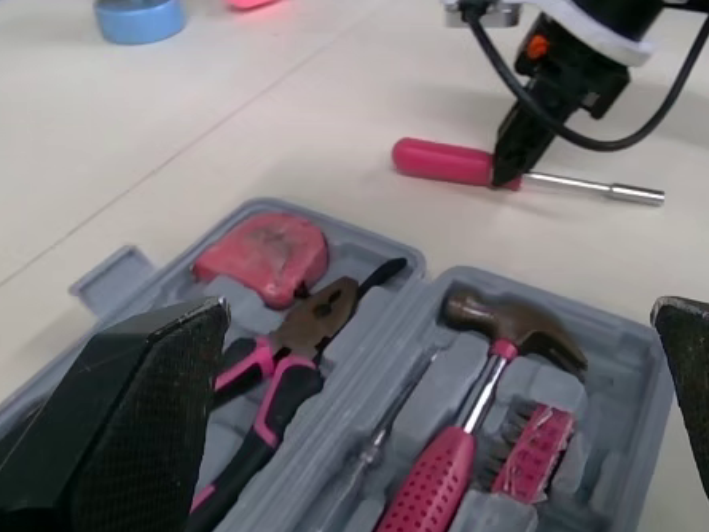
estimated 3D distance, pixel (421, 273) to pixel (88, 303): 16 centimeters
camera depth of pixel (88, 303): 30 centimeters
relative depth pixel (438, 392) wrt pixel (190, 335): 19 centimeters
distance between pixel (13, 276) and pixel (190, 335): 33 centimeters
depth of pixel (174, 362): 8 centimeters
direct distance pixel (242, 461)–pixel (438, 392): 9 centimeters
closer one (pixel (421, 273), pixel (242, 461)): pixel (242, 461)
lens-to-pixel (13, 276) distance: 36 centimeters
